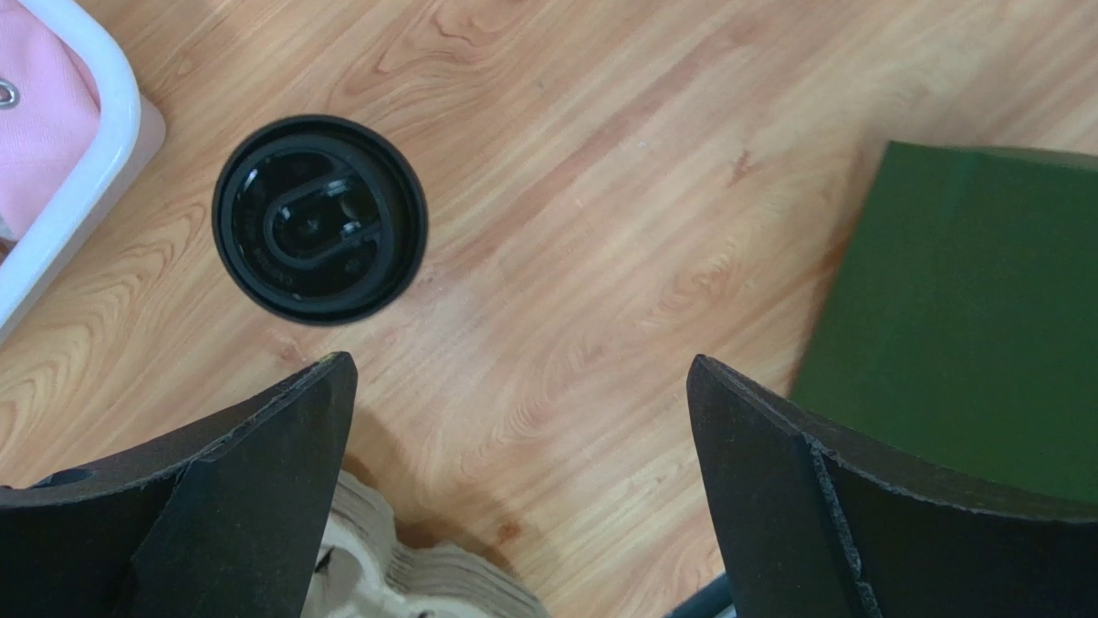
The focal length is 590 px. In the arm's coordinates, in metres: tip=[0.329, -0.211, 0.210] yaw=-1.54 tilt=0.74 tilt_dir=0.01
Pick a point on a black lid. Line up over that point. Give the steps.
Black lid: at (318, 208)
Going straight down, the gripper lands at: (516, 281)
Error right in the picture ~ -0.080 m
Error up in the picture ~ 0.040 m
Picture right, in the arm's axes = (cos(yaw), sin(yaw)) = (cos(-1.54), sin(-1.54)) = (0.031, -1.000)
Picture up, in the arm's axes = (-sin(yaw), cos(yaw)) = (1.000, 0.031)
Move = error right * picture right + error up * picture up = -0.080 * (0.031, -1.000) + 0.040 * (1.000, 0.031) = (0.038, 0.081) m
Goal = tip + move = (0.329, -0.211) + (0.038, 0.081) = (0.367, -0.130) m
Length of the move = sqrt(0.038**2 + 0.081**2) = 0.089 m
Lined up already (within 0.02 m)? 0.089 >= 0.02, so no
